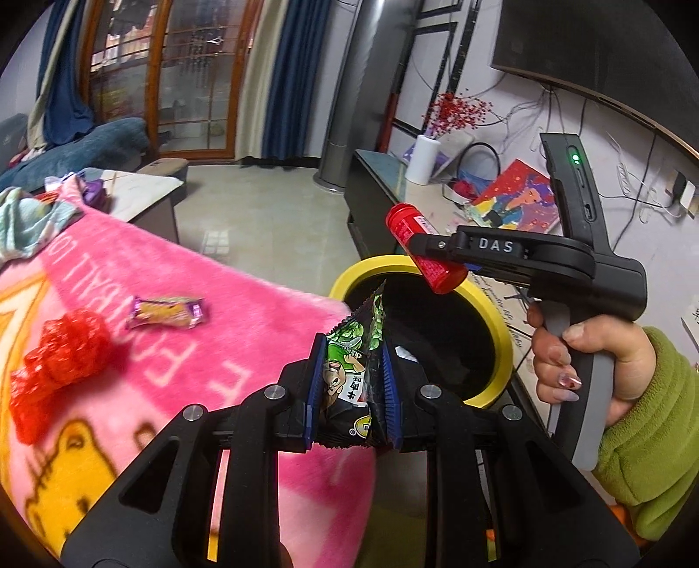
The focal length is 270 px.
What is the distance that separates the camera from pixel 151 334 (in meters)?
0.188

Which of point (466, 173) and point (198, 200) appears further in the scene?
point (198, 200)

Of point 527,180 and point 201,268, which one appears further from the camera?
point 527,180

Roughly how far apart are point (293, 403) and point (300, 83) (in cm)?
205.4

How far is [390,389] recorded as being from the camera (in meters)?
0.083

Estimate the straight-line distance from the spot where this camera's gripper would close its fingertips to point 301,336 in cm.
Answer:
10.8

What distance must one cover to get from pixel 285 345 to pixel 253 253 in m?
1.046

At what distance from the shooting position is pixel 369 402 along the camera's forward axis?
0.088m

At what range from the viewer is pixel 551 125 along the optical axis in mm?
600

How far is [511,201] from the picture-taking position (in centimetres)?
75.6

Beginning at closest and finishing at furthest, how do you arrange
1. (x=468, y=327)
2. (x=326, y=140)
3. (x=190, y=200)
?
1. (x=468, y=327)
2. (x=190, y=200)
3. (x=326, y=140)

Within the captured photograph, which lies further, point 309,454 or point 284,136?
point 284,136

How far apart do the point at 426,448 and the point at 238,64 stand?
2.393 meters

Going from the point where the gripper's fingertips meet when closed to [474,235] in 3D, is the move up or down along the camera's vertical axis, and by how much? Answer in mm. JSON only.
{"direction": "up", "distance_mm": 60}

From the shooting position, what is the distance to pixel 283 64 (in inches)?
53.89

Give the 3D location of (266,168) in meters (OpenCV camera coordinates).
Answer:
(-0.658, -0.875, 1.947)

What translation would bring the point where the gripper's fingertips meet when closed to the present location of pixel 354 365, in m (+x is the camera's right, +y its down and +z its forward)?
(0.003, -0.001, -0.030)

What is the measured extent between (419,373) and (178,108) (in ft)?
8.561

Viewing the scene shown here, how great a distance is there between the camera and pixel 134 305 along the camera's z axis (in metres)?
0.180

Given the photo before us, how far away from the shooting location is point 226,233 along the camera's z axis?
1.244m

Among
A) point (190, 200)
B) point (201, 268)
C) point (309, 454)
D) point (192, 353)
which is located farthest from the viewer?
point (190, 200)

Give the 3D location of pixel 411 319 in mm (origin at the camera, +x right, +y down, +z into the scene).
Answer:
(118, 77, 495)

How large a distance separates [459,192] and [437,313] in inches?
26.70

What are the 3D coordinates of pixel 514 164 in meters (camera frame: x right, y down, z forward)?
(0.598, -0.409, 0.775)

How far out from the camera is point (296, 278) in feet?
3.641

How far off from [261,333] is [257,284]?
6.2cm

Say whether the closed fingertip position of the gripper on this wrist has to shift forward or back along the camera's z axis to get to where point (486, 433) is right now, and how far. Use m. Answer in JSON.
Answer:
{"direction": "back", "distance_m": 0.070}
